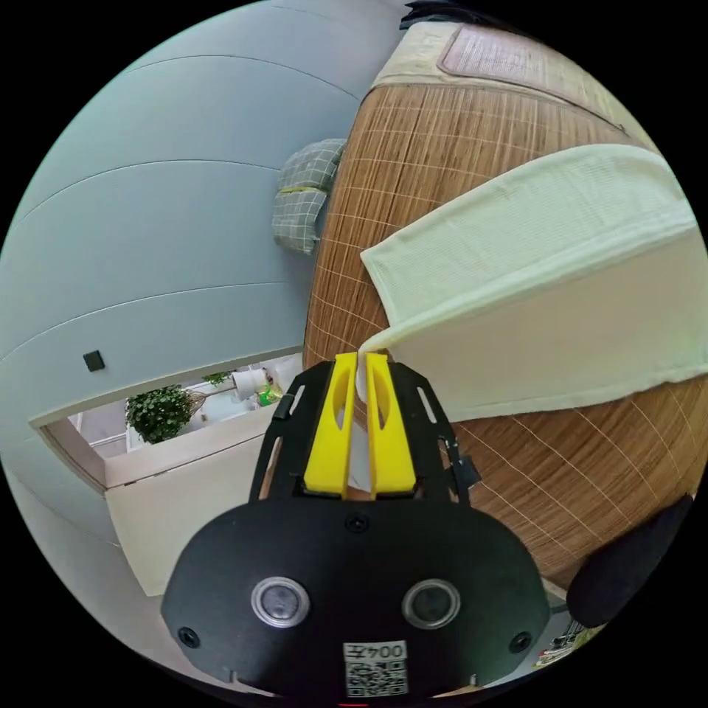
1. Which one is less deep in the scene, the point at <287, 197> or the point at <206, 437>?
the point at <287, 197>
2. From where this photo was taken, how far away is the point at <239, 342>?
100.7 cm
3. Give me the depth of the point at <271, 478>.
6.2 cm
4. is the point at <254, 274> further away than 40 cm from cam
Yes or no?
yes
